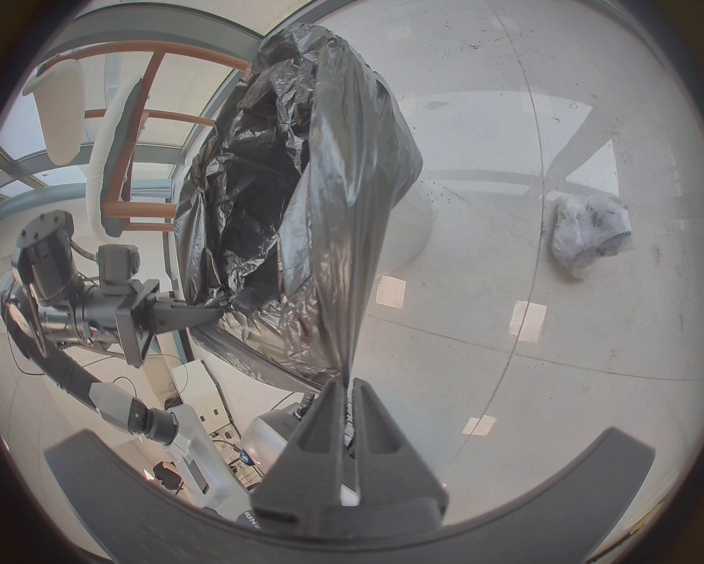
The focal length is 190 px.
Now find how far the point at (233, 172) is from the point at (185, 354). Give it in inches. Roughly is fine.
121in
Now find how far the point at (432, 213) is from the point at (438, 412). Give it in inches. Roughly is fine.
15in
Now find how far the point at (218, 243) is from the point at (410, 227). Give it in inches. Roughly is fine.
11in
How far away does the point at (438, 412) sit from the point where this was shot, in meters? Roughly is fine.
0.32m
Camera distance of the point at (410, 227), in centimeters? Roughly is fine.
30cm
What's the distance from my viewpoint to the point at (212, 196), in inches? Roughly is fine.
6in
